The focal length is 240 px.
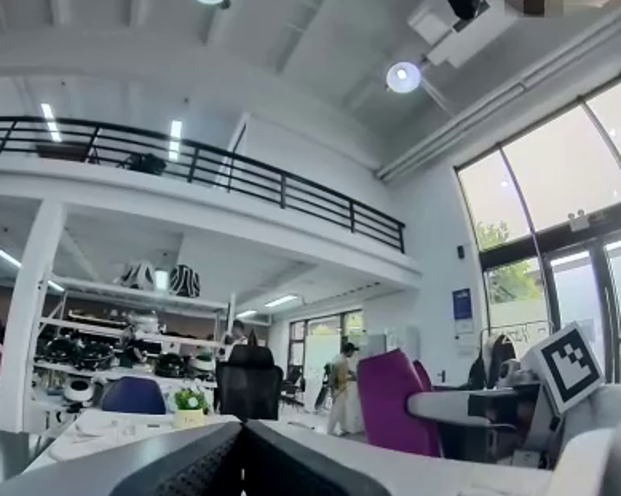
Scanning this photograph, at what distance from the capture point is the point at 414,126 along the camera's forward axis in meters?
4.988

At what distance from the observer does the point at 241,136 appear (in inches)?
157.74

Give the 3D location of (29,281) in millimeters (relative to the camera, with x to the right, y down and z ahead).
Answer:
(-2441, 159, 1213)

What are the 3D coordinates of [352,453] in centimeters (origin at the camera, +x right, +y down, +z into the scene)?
(1.8, 6.7, 6.5)

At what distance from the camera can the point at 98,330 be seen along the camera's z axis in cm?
151.2

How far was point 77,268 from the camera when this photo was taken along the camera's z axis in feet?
10.263

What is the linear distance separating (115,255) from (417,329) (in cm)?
537.8

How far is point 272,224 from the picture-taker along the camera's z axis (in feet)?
9.493

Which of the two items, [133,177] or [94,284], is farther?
[133,177]

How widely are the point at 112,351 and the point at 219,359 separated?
1.183m

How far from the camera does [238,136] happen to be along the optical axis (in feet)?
13.870

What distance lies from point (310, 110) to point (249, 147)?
65.84 inches

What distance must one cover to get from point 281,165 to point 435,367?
155.51 inches

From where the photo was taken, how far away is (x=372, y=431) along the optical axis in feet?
0.758

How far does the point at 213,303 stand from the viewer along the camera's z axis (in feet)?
7.463

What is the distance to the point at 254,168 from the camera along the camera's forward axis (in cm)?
338.2

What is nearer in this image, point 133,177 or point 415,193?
point 133,177

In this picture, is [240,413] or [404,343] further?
[404,343]

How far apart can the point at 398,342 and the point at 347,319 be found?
1.500m

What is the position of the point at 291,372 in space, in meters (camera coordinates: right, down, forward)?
(-0.363, 3.052, 5.457)

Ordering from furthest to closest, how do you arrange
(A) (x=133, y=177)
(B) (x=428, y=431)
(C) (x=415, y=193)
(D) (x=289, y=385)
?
(D) (x=289, y=385), (C) (x=415, y=193), (A) (x=133, y=177), (B) (x=428, y=431)

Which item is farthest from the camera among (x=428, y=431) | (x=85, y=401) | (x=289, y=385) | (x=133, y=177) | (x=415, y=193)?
(x=289, y=385)

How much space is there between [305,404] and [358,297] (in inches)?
112.29
